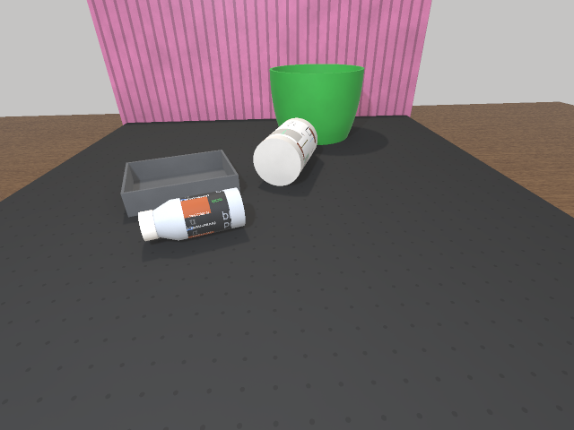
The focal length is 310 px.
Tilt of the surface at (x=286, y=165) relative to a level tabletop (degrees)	90 degrees
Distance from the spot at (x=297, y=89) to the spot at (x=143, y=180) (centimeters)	29.3 centimetres
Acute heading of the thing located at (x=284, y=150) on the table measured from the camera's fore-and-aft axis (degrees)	17 degrees
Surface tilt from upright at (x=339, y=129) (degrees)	16 degrees
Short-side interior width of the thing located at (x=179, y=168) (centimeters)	10.2 centimetres
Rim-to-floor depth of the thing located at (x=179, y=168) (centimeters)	2.8 centimetres
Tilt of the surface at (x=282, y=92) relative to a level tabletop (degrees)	86 degrees
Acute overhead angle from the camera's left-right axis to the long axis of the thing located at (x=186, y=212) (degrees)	22 degrees
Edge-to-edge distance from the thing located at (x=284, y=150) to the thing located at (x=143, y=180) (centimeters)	2.9 centimetres
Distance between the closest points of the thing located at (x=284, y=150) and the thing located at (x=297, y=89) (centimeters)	1.2 centimetres
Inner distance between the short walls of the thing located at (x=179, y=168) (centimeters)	13.2 centimetres
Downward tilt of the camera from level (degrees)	31 degrees
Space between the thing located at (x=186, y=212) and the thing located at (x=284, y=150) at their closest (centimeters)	8.8 centimetres
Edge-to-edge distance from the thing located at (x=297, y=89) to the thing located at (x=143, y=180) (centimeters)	15.8 centimetres
